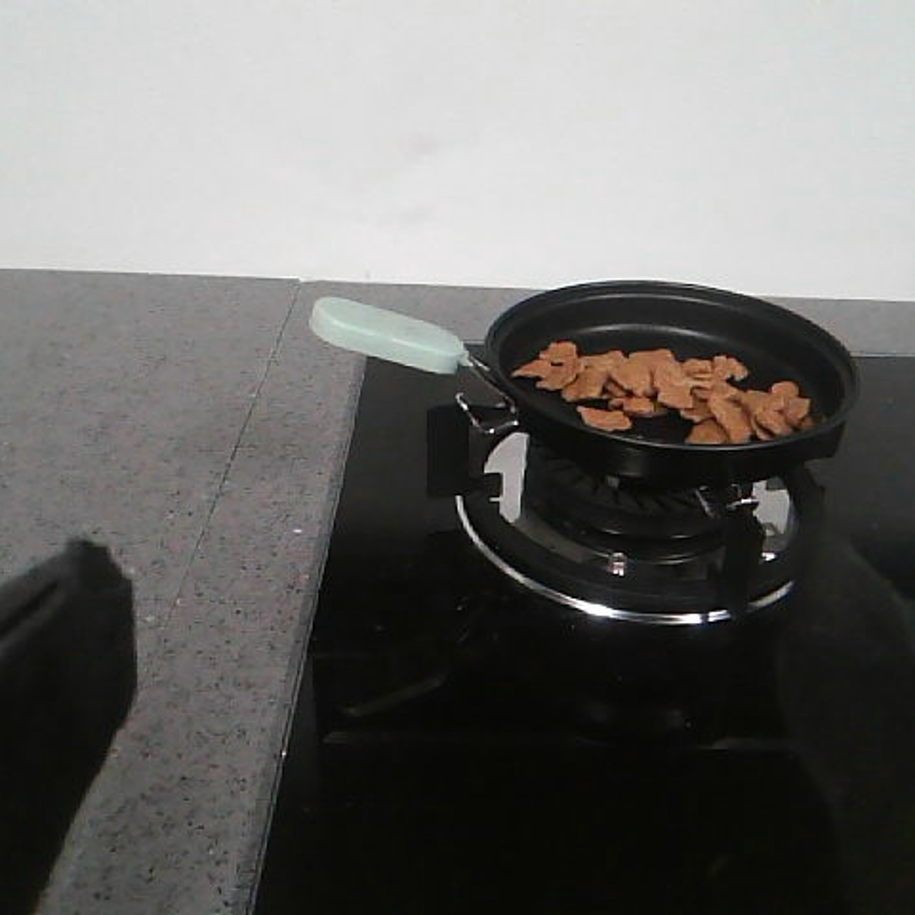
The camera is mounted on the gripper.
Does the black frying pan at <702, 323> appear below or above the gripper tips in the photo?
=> Above.
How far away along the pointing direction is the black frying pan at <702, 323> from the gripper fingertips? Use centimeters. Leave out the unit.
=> 37.4
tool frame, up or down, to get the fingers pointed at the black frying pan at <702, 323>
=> down
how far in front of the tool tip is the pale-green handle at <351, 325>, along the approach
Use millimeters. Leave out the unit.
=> 263
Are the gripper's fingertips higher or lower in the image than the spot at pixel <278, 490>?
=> Lower.
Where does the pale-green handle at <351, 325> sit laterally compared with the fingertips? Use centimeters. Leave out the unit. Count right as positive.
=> -4.9
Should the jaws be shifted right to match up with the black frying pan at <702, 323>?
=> Yes.
